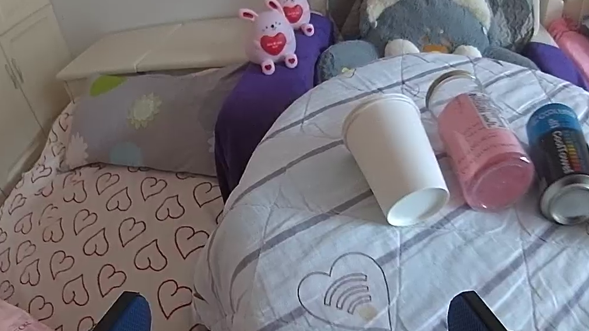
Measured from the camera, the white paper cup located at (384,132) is 27.0 cm away.
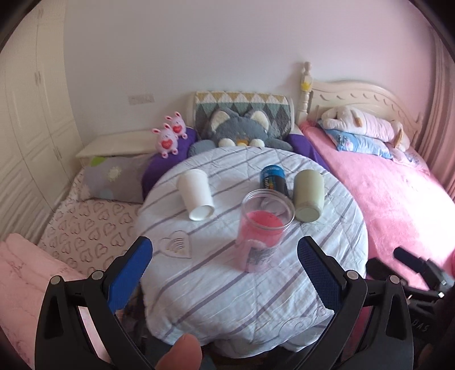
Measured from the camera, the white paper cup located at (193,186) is 35.1 cm away.
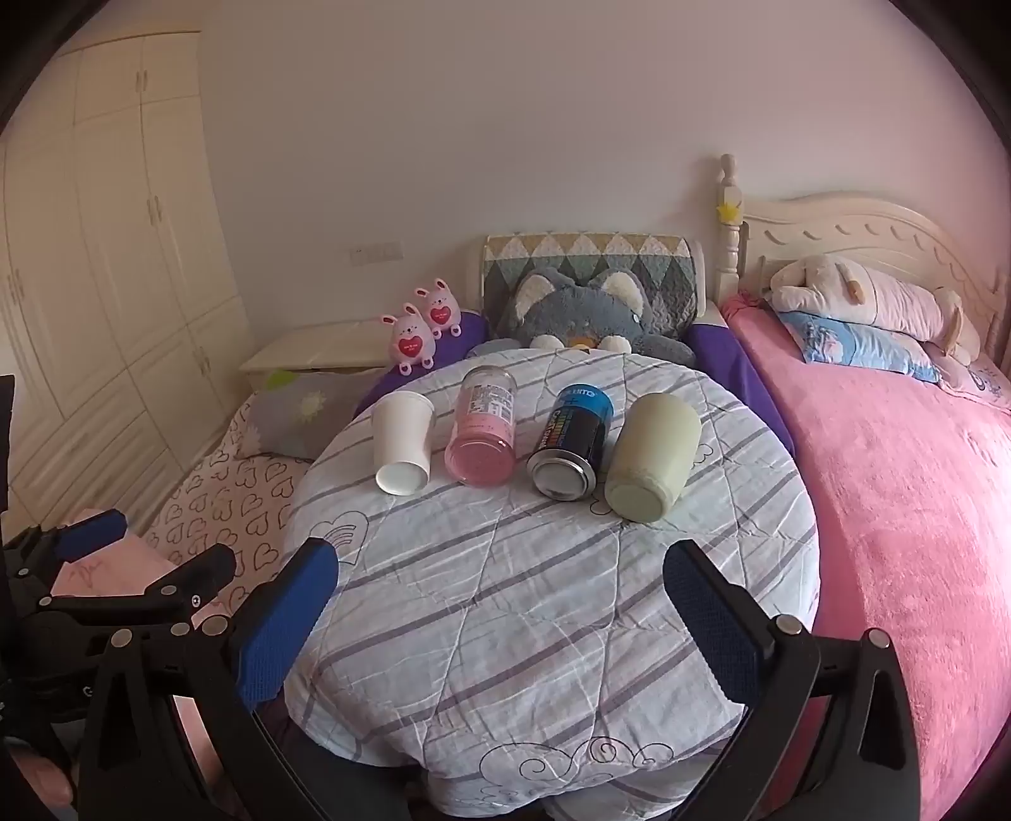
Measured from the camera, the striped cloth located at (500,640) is 25.1 cm away.
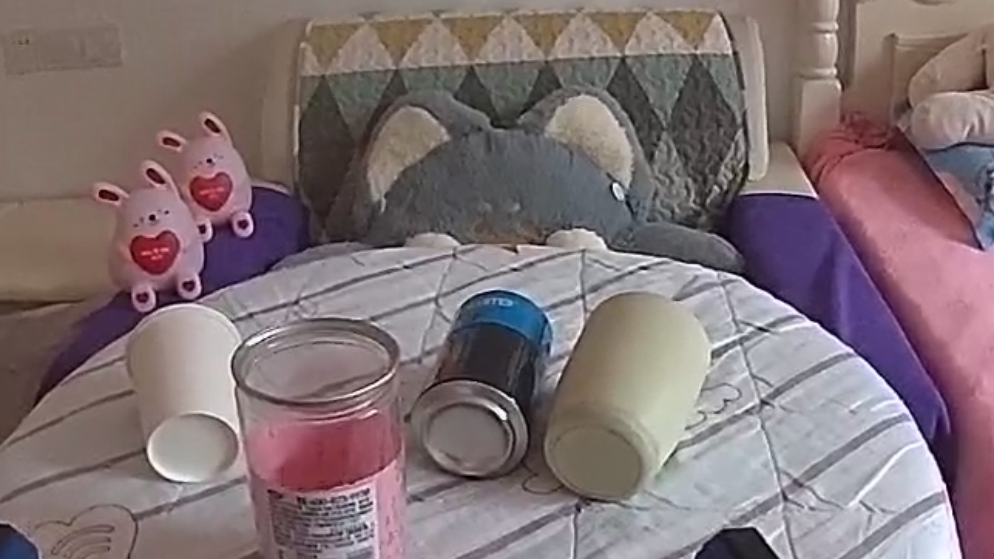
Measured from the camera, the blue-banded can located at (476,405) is 49.2 cm away.
